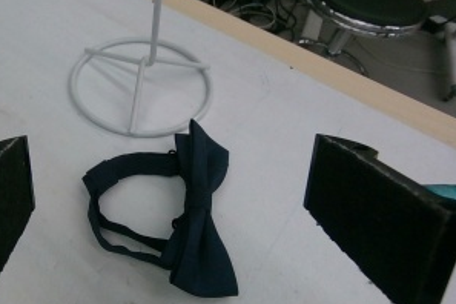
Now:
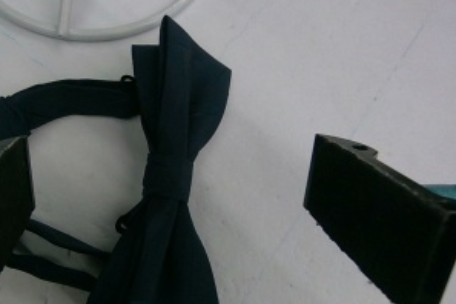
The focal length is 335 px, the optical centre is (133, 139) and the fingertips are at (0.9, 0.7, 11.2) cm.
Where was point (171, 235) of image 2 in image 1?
[203, 227]
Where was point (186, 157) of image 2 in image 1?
[208, 189]
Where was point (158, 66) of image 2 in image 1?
[189, 144]
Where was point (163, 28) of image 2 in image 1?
[190, 125]
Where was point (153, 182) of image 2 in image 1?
[190, 200]
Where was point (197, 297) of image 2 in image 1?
[221, 267]
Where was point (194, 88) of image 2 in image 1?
[209, 156]
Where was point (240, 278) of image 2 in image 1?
[247, 268]
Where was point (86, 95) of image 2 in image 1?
[149, 161]
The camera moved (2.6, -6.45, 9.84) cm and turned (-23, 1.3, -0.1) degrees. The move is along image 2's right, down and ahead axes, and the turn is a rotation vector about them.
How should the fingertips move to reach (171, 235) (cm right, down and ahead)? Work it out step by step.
Match in image 1: (203, 227)
Lens distortion: small
Without the rotation = (203, 227) rotated by (23, -1.3, 0.1) degrees = (193, 90)
Parallax in y = 90 - 235 = -145 px
Pixels from centre = 90 - 139 = -49 px
Depth = (focal length * move down - pixels from centre * move ahead) / parallax = (335 * (-6.45) - (-49) * 9.84) / (-145) = (-2160.75 - (-482.16)) / (-145) = -1678.59 / (-145) = 11.6 cm
Right of the camera = (x - centre x) * depth / focal length = (171 - 133) * 11.6 / 335 = 1.3 cm
Down from the camera = (y - centre y) * depth / focal length = (235 - 139) * 11.6 / 335 = 3.3 cm
From the fingertips = (right, down, depth) - fingertips = (1.3, 3.3, 11.6) - (0.9, 0.7, 11.2) = (0.4, 2.6, 0.4) cm
Is that point where the fingertips would close? no
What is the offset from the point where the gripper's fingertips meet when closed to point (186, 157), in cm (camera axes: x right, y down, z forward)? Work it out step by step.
Match in image 1: (208, 189)
Lens distortion: small
Without the rotation = (208, 189) rotated by (23, -1.3, 0.1) degrees = (202, 53)
Parallax in y = 53 - 157 = -104 px
Pixels from centre = 53 - 139 = -86 px
Depth = (focal length * move down - pixels from centre * move ahead) / parallax = (335 * (-6.45) - (-86) * 9.84) / (-104) = (-2160.75 - (-846.24)) / (-104) = -1314.51 / (-104) = 12.6 cm
Right of the camera = (x - centre x) * depth / focal length = (186 - 133) * 12.6 / 335 = 2.0 cm
Down from the camera = (y - centre y) * depth / focal length = (157 - 139) * 12.6 / 335 = 0.7 cm
From the fingertips = (right, down, depth) - fingertips = (2.0, 0.7, 12.6) - (0.9, 0.7, 11.2) = (1.1, 0.0, 1.4) cm
Is that point where the fingertips would close? maybe
